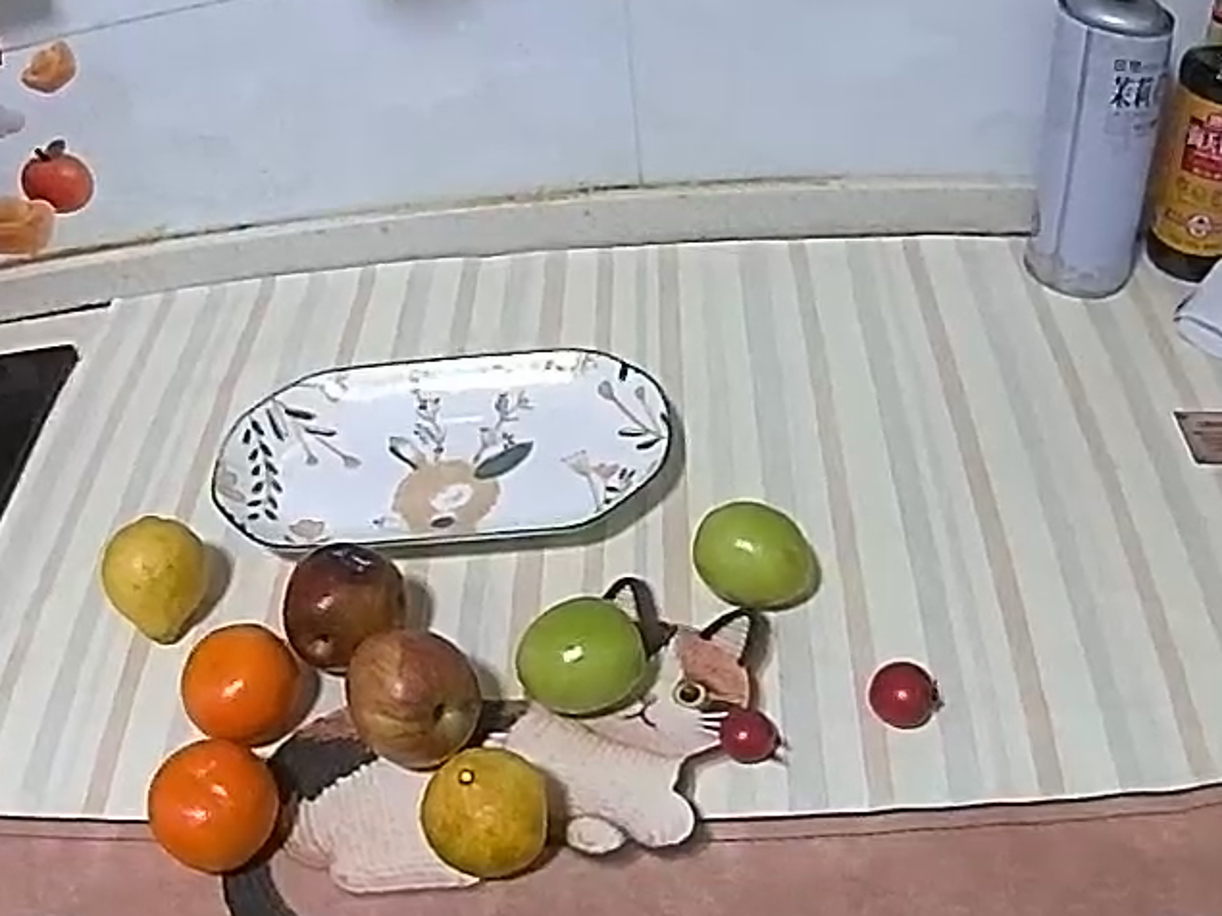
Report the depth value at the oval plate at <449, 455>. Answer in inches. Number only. 28.9
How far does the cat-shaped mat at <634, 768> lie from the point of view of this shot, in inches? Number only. 23.0
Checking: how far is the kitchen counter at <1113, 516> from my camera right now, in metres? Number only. 0.667
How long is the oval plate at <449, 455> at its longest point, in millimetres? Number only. 291
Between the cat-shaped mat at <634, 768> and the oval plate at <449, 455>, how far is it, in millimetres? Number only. 254
